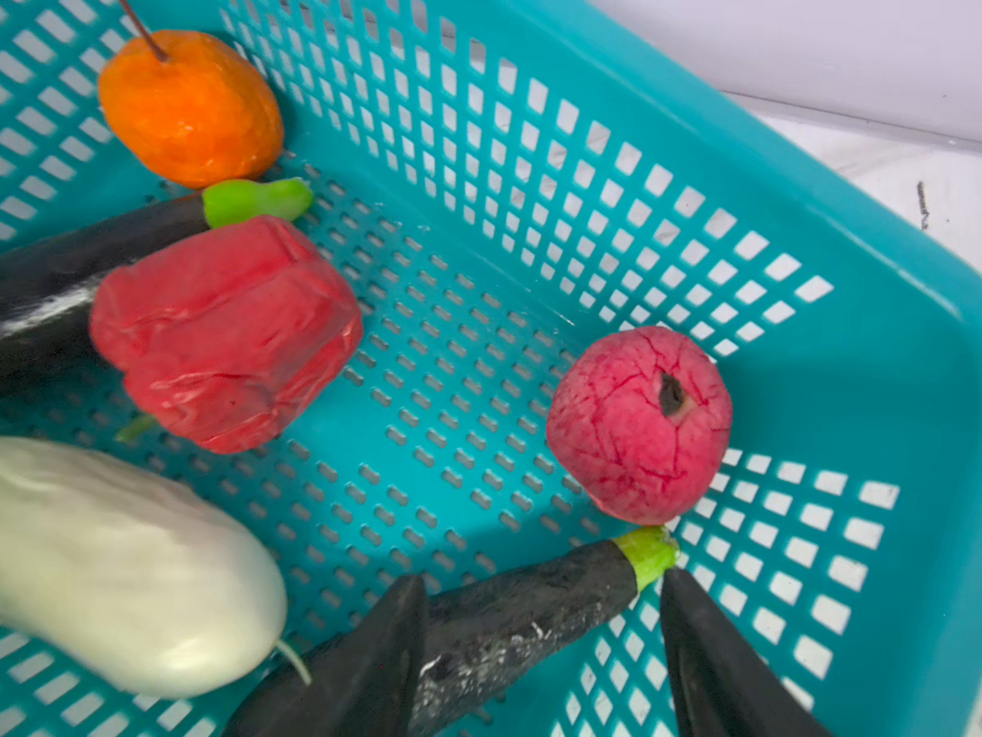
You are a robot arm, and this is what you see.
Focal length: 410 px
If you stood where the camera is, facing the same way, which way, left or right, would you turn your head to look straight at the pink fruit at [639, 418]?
right
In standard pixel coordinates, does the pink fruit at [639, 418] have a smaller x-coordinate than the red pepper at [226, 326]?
no
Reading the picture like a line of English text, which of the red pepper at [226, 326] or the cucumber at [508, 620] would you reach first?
the red pepper
